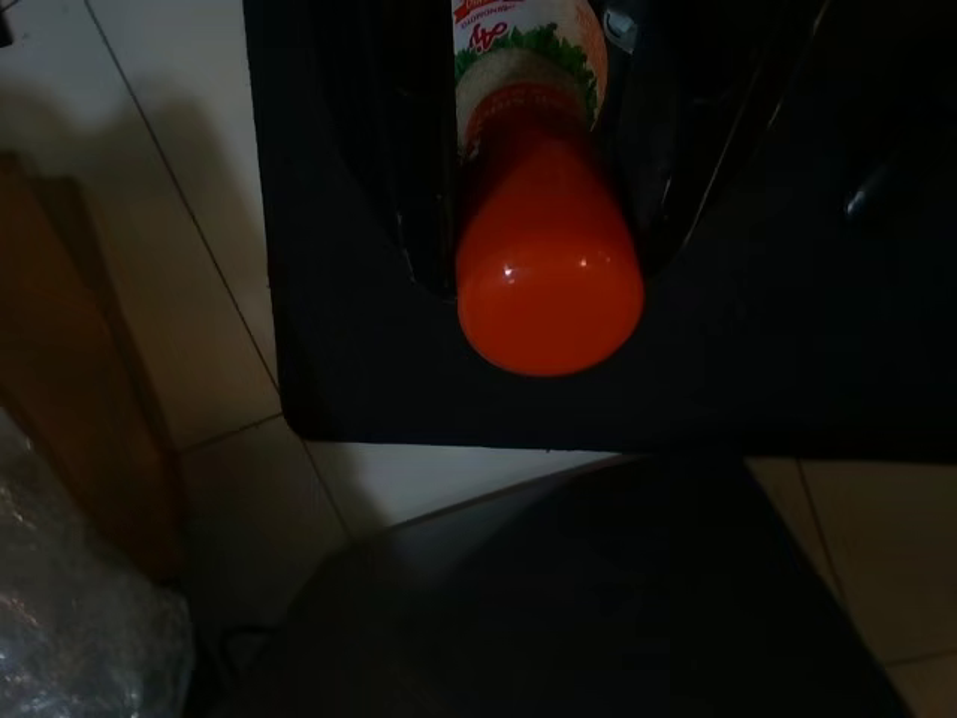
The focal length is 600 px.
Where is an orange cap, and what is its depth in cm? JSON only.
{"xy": [546, 265], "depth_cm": 7.1}
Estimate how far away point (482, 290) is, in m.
0.074
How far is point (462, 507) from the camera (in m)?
0.783
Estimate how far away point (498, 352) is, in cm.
8.1
